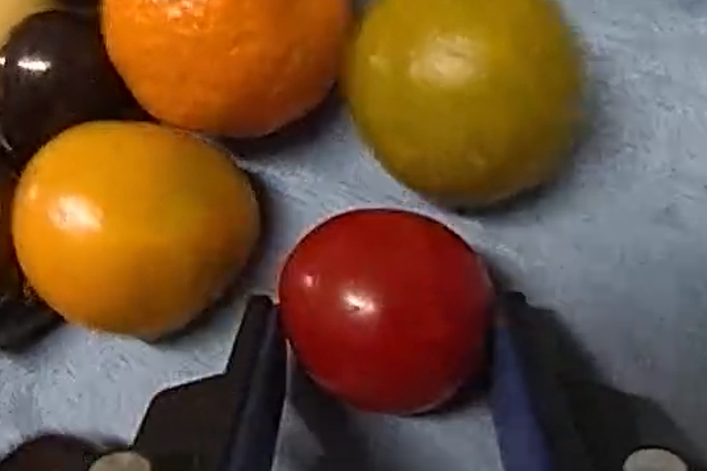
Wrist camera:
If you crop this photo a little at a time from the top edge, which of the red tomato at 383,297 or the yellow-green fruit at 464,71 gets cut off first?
The yellow-green fruit.
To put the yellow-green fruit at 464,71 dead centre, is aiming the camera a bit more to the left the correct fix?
No.
